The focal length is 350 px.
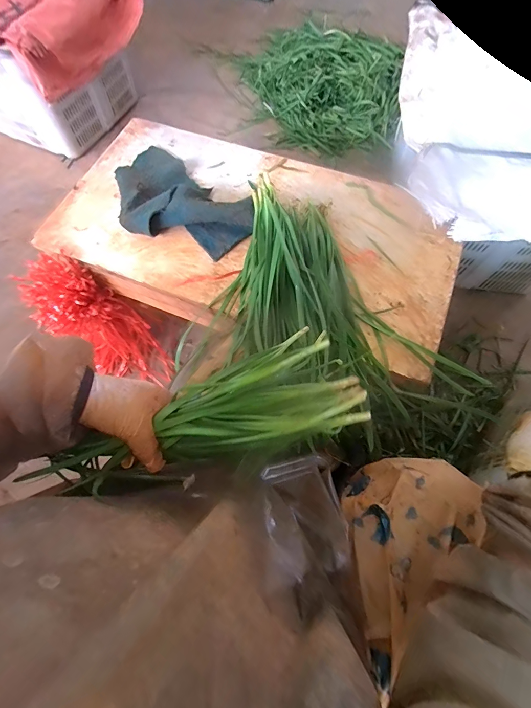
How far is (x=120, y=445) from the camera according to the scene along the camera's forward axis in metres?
0.36

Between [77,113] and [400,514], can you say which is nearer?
[400,514]

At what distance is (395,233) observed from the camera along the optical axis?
26.52 inches

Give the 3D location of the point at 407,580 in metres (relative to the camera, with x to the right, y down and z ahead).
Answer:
(0.161, 0.257, 0.391)

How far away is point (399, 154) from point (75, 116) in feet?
3.74

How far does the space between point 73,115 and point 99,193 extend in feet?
2.39

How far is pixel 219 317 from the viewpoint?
23.58 inches

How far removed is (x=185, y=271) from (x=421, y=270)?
432mm

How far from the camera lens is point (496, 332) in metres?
0.95

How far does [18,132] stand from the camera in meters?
1.25

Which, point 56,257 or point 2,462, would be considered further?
point 56,257

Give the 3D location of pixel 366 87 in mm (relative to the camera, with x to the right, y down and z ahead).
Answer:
(335, -890, 1152)

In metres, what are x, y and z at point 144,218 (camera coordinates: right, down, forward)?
(-0.222, -0.249, 0.632)

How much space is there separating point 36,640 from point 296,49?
179.7 centimetres

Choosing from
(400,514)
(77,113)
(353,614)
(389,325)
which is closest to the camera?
(353,614)

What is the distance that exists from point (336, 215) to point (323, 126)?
0.79 meters

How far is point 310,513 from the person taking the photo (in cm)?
43.7

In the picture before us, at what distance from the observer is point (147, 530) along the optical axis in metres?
0.29

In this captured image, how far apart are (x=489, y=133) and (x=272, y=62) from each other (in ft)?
3.58

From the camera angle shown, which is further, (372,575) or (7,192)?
(7,192)

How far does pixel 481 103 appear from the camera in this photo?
740 mm

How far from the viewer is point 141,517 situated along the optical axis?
307mm

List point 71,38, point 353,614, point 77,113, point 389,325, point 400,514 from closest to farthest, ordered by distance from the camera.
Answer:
point 353,614 → point 400,514 → point 389,325 → point 71,38 → point 77,113
